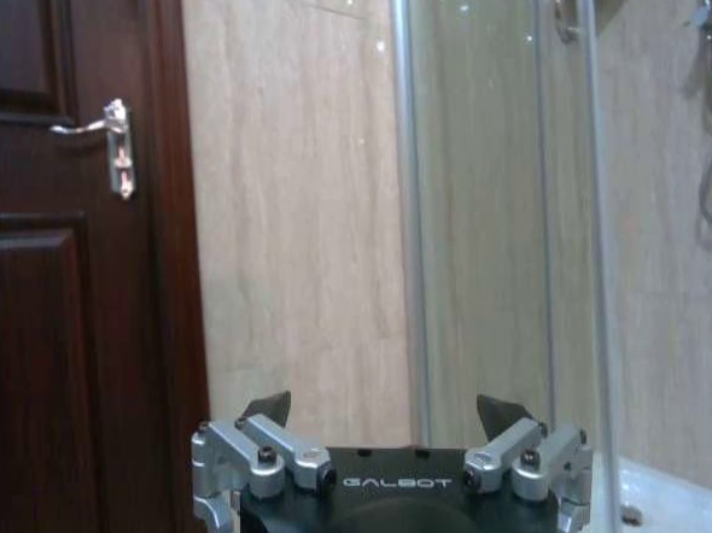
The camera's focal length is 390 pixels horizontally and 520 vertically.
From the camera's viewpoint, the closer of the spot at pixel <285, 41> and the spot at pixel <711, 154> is the spot at pixel <285, 41>.
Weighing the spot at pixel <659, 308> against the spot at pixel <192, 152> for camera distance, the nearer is the spot at pixel <192, 152>.
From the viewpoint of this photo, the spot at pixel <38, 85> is 74.1 cm away.
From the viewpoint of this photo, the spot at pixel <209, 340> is 77.9 cm away.
